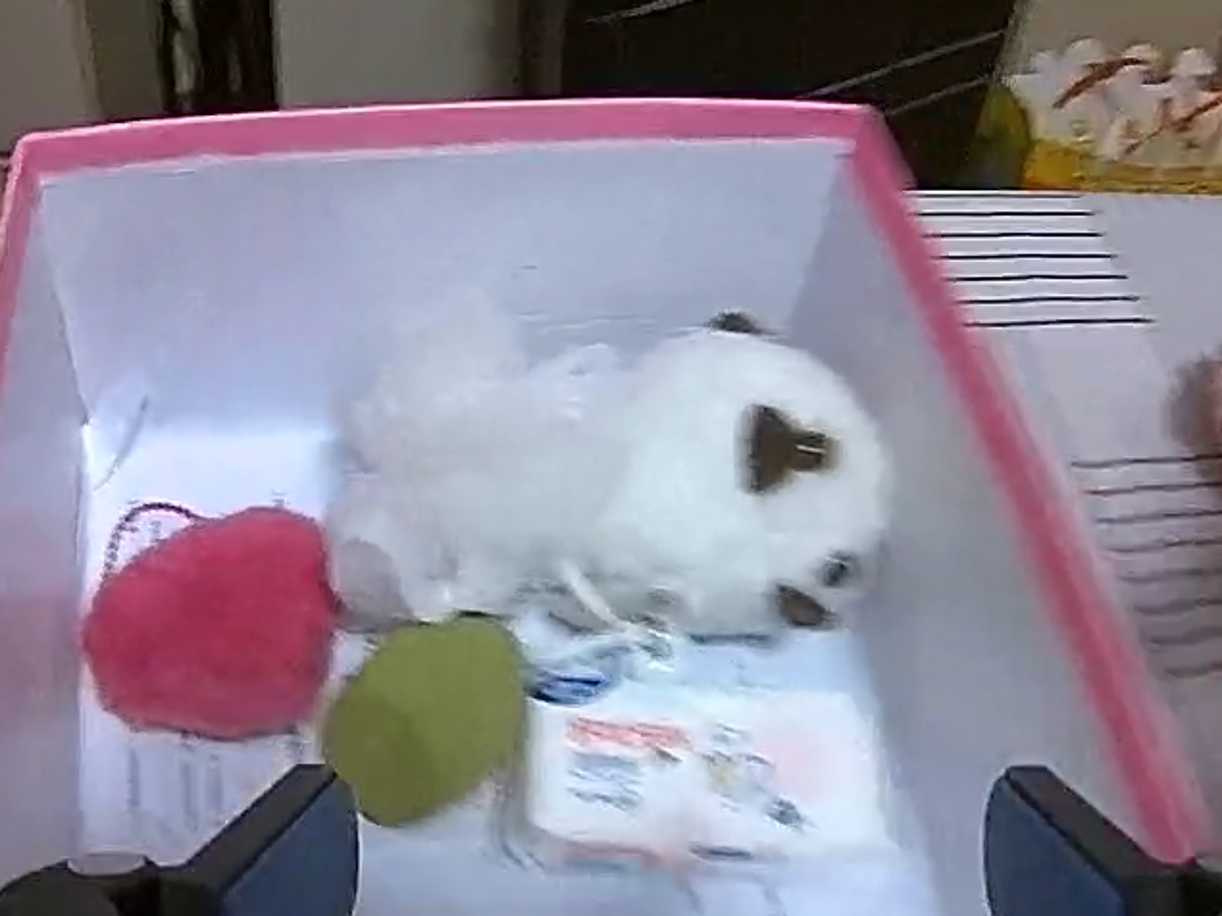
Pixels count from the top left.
wondering how long the white plush toy at <699, 482> is
Approximately 5 inches.
The white plush toy at <699, 482> less wide than 1 inch?
No.
